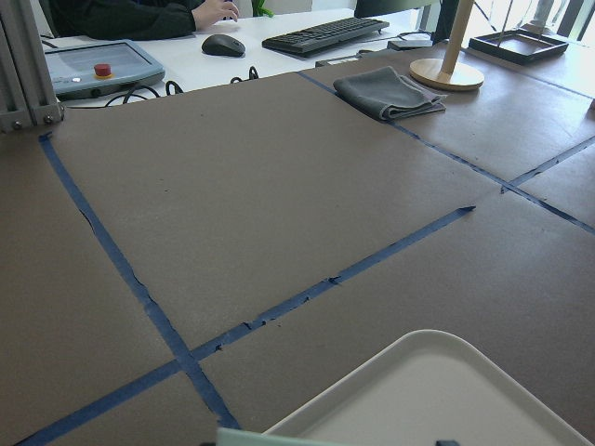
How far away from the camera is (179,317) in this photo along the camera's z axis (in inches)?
12.09

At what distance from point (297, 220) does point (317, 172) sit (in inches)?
3.66

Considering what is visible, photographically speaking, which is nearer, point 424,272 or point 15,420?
point 15,420

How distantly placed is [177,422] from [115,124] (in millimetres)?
396

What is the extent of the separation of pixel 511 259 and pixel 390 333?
0.507ft

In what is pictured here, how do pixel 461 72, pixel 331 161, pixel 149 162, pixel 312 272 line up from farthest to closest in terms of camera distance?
pixel 461 72
pixel 331 161
pixel 149 162
pixel 312 272

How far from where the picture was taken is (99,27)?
109.4 cm

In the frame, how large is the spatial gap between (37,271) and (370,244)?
0.889 feet

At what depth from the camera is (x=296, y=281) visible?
0.345 metres

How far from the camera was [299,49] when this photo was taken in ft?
3.702

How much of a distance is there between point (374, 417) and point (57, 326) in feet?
0.709

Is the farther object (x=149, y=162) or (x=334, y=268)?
(x=149, y=162)

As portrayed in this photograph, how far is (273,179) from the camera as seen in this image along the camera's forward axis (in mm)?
460

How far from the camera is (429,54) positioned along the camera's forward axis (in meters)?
0.893

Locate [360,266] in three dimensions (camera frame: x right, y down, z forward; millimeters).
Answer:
(53, 34, 365)

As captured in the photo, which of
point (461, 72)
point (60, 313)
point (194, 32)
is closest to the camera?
point (60, 313)

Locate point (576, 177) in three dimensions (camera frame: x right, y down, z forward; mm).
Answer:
(341, -59, 526)

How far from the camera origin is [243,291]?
1.090ft

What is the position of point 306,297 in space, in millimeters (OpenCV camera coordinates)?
(6, 56, 333)

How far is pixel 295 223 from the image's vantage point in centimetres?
40.4

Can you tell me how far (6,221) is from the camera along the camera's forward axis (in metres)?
0.371

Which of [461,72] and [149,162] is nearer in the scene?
[149,162]

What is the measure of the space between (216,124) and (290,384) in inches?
14.82
